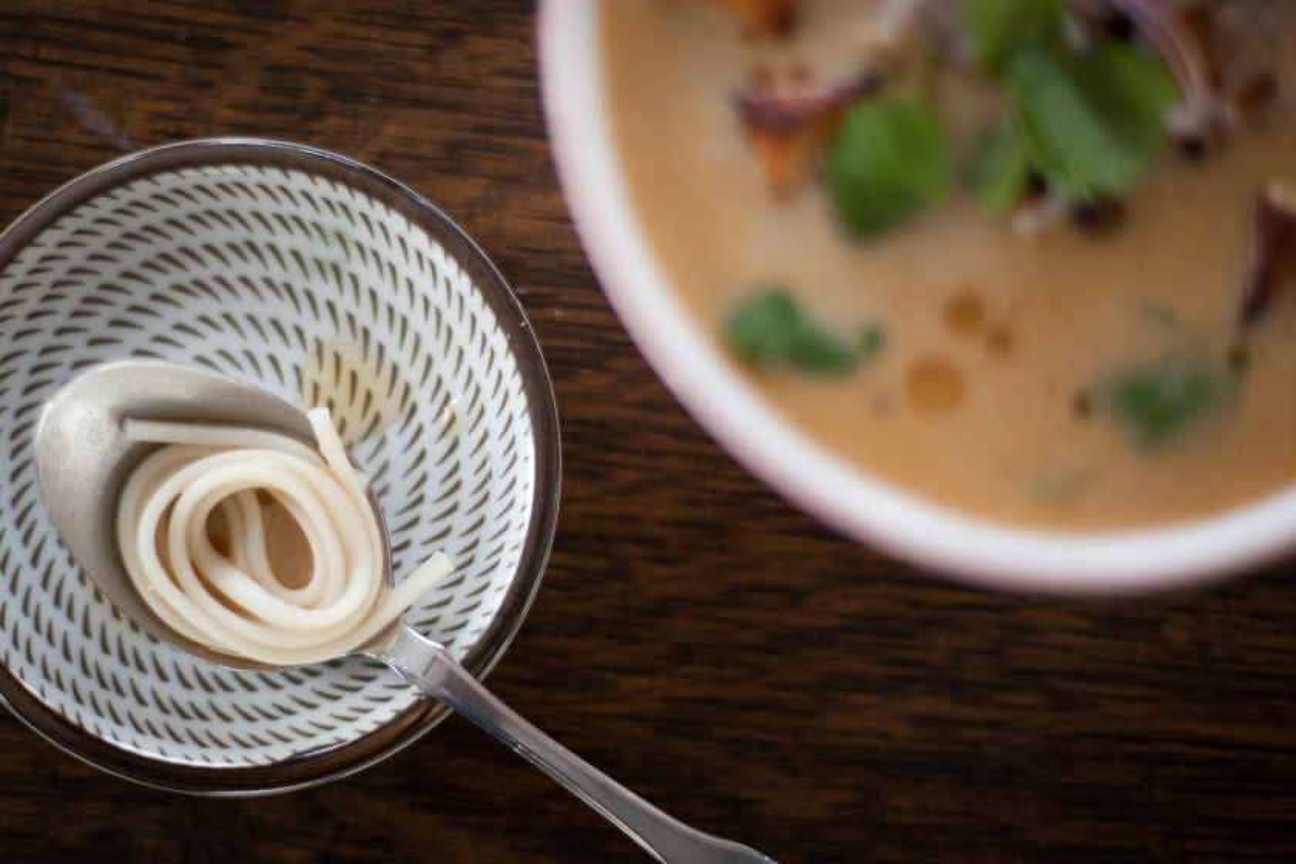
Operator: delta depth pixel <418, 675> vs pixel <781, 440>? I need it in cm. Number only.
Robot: 6.3
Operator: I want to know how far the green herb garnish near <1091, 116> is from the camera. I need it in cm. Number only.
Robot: 18.6
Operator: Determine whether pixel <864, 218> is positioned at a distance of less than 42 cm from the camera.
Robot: Yep.
